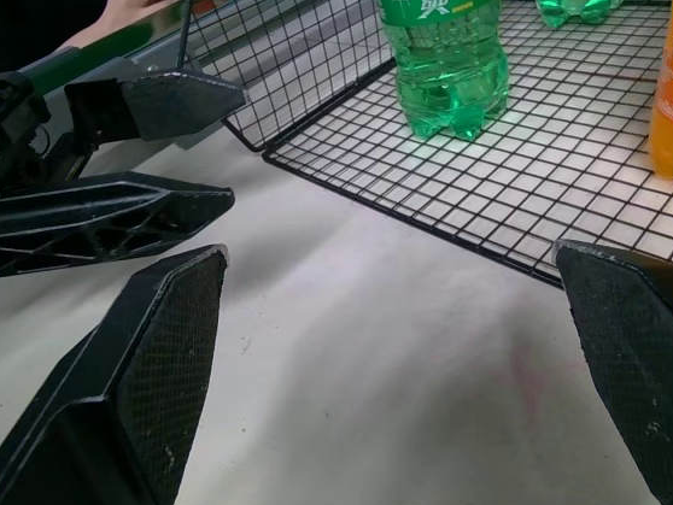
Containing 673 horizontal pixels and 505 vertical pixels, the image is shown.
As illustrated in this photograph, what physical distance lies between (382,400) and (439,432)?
22 millimetres

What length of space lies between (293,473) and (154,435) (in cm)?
9.8

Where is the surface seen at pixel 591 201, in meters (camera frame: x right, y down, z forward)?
(0.111, -0.022, 0.202)

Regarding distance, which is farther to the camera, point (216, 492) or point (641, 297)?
point (216, 492)

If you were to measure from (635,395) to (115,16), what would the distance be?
53.2 centimetres

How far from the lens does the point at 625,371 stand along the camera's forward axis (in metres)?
0.08

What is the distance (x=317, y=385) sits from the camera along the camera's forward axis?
6.92 inches

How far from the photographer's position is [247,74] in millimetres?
364

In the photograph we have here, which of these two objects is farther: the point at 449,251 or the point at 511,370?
the point at 449,251

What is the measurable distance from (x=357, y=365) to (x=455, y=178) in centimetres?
11.5

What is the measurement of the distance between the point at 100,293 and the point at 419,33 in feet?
0.69

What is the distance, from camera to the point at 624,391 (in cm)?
7.6

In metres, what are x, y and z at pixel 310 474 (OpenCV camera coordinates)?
(-0.008, 0.071, 0.153)

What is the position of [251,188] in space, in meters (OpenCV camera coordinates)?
(-0.051, -0.039, 0.287)

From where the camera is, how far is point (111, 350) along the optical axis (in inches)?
2.57

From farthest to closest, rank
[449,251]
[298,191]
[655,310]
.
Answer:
[298,191] > [449,251] > [655,310]

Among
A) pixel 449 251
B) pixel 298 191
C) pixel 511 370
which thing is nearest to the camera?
pixel 511 370

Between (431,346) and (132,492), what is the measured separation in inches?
4.91

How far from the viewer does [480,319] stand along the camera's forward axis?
0.17 metres

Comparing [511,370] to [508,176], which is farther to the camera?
[508,176]

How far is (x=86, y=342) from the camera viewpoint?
6.7 cm

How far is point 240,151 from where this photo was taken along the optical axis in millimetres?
325

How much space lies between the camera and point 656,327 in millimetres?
67
